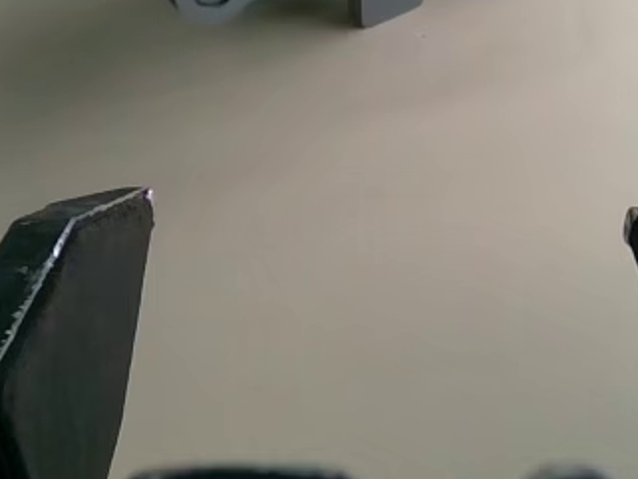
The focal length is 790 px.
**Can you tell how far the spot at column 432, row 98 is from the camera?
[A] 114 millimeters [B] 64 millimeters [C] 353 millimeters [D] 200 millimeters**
C

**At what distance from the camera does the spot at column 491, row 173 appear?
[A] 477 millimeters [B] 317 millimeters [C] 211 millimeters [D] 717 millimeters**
B

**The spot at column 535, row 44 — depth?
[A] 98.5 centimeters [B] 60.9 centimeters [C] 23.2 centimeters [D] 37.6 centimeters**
D

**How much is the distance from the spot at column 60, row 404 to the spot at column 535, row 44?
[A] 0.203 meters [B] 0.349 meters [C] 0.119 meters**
B

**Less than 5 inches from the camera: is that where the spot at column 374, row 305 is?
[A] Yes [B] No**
B

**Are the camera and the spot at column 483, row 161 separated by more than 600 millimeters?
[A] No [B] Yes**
A

